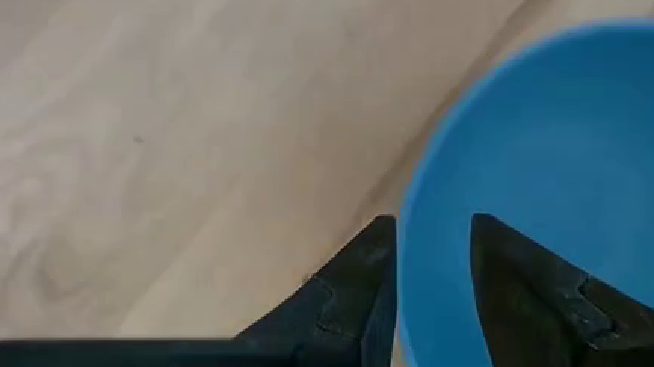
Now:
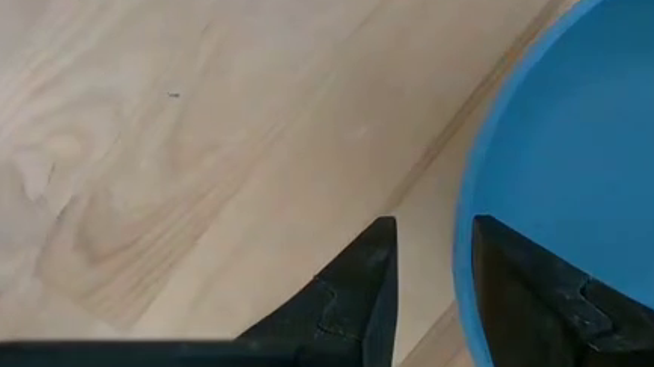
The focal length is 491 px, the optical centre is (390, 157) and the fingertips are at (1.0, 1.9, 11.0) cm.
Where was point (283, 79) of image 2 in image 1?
[239, 126]
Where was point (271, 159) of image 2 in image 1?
[226, 201]
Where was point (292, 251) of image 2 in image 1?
[245, 287]
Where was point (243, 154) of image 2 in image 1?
[201, 196]
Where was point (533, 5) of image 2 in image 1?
[462, 64]
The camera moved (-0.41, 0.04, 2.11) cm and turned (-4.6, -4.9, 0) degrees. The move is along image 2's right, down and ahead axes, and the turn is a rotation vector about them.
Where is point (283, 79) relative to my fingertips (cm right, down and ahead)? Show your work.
Match in image 1: (239, 126)
Lens distortion: small
Corrected for the turn = (239, 126) rotated by (4.6, 4.9, 0) degrees = (283, 87)
Parallax in y = 87 - 79 = 8 px, too small to triangulate
Depth by eye ~ 17.8 cm
Right of the camera = (x - centre x) * depth / focal length = (283 - 390) * 17.8 / 491 = -3.9 cm
Down from the camera = (y - centre y) * depth / focal length = (79 - 157) * 17.8 / 491 = -2.8 cm
Offset = (right, down, depth) - fingertips = (-3.9, -2.8, 17.8) - (1.0, 1.9, 11.0) = (-4.9, -4.7, 6.8) cm
Would the fingertips close on that exact spot? no
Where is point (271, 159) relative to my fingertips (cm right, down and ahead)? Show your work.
Match in image 1: (226, 201)
Lens distortion: small
Corrected for the turn = (226, 201) rotated by (4.6, 4.9, 0) degrees = (272, 161)
Parallax in y = 161 - 159 = 2 px, too small to triangulate
Depth by eye ~ 18.0 cm
Right of the camera = (x - centre x) * depth / focal length = (271 - 390) * 18.0 / 491 = -4.4 cm
Down from the camera = (y - centre y) * depth / focal length = (159 - 157) * 18.0 / 491 = 0.1 cm
Offset = (right, down, depth) - fingertips = (-4.4, 0.1, 18.0) - (1.0, 1.9, 11.0) = (-5.4, -1.8, 7.0) cm
Would the fingertips close on that exact spot? no
